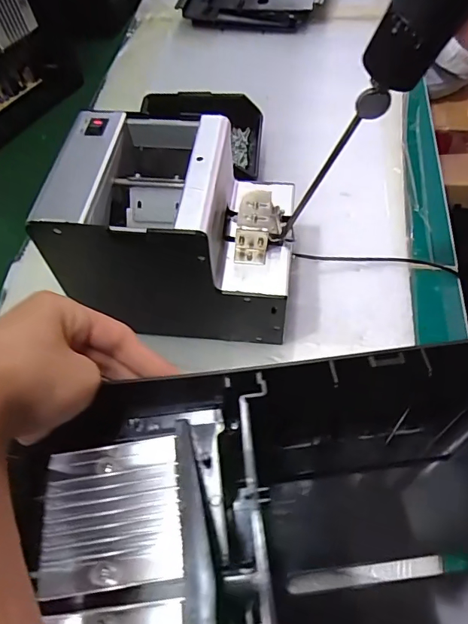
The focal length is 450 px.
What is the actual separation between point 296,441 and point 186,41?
0.626 metres

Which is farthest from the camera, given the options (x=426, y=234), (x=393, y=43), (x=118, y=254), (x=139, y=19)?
(x=139, y=19)

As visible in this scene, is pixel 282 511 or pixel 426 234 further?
pixel 426 234

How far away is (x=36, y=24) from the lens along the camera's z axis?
0.615 meters

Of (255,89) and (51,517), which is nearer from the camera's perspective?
(51,517)

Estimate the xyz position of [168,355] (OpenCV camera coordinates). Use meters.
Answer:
(-0.058, 0.039, 0.399)

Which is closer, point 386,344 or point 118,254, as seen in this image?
point 118,254

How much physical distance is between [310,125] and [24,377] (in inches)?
19.38

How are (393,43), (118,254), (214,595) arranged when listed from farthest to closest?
(118,254) → (393,43) → (214,595)

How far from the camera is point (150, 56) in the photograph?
667 millimetres

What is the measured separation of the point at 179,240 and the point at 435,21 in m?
0.180

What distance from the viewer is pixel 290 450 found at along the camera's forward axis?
335mm

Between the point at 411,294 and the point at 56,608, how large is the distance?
362 mm

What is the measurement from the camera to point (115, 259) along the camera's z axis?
0.321 m

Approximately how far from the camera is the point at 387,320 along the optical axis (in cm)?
40.3

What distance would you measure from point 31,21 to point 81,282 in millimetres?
482

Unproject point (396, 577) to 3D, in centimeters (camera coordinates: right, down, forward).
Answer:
(10.7, 17.5, 29.8)

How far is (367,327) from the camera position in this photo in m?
0.403

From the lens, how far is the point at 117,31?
76.9 centimetres

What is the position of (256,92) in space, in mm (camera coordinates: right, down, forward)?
(29, -290, 597)

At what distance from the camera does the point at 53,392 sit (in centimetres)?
19.6

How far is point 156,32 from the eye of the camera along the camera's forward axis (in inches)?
28.13

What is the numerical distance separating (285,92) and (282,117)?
0.063 m
